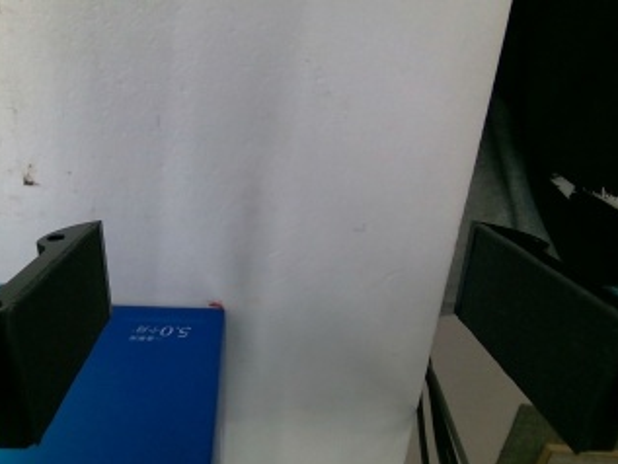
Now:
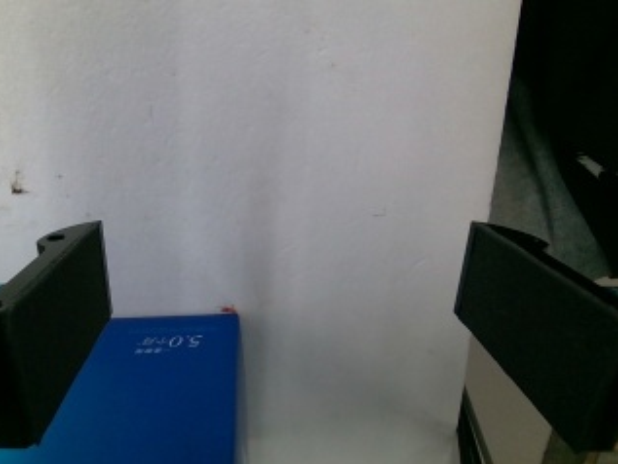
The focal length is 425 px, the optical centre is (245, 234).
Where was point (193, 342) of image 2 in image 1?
[183, 332]
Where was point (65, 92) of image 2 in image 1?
[80, 96]
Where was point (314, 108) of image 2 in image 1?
[308, 129]
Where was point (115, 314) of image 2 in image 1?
[112, 301]
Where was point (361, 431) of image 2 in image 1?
[328, 421]
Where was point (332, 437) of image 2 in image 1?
[301, 425]
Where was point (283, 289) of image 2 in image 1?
[267, 289]
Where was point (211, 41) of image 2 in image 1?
[219, 62]
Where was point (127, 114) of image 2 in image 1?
[137, 121]
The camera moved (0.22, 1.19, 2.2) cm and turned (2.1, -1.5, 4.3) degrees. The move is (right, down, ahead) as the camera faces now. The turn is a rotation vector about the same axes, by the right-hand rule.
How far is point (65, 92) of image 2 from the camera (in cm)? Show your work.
Same point in image 1: (80, 96)
Lens distortion: small
With the camera's turn undone = (80, 96) rotated by (-2.1, 1.5, -4.3) degrees = (85, 126)
Disparity in y = 126 - 92 = 34 px
Pixels from centre = 126 - 234 = -108 px
Depth = (focal length · move down - pixels from centre · move ahead) / disparity = (425 · 1.19 - (-108) · 2.2) / 34 = (505.75 - (-237.6)) / 34 = 743.35 / 34 = 21.9 cm
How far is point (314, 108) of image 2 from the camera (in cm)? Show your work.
Same point in image 1: (308, 129)
Lens distortion: small
With the camera's turn undone = (308, 129) rotated by (-2.1, 1.5, -4.3) degrees = (311, 140)
Disparity in y = 140 - 108 = 32 px
Pixels from centre = 140 - 234 = -94 px
Depth = (focal length · move down - pixels from centre · move ahead) / disparity = (425 · 1.19 - (-94) · 2.2) / 32 = (505.75 - (-206.8)) / 32 = 712.55 / 32 = 22.3 cm
